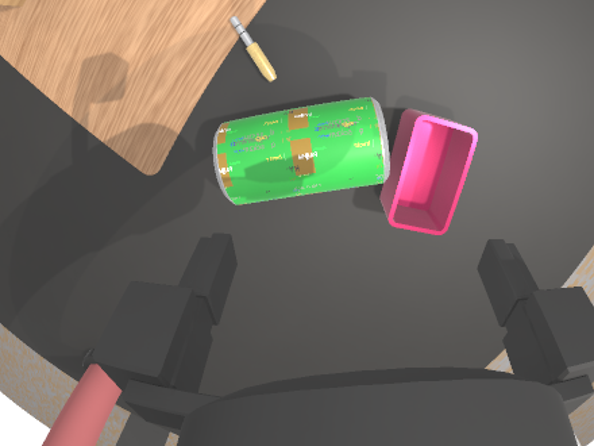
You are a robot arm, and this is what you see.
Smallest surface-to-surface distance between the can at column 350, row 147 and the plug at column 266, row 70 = 0.029 m
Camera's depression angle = 65 degrees
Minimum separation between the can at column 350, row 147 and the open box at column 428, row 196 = 0.007 m
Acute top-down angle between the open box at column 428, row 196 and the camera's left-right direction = 80 degrees
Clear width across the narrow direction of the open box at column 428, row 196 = 0.044 m
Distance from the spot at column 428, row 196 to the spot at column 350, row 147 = 0.114 m
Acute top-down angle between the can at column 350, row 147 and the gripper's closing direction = 10 degrees
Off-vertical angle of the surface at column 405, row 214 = 0 degrees
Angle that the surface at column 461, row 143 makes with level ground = 90 degrees
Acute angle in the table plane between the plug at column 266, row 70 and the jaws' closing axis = 58 degrees
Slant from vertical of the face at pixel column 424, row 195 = 89 degrees
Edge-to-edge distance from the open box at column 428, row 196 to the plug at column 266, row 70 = 0.108 m
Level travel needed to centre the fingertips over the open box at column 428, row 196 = 0.070 m
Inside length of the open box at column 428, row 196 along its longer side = 0.082 m
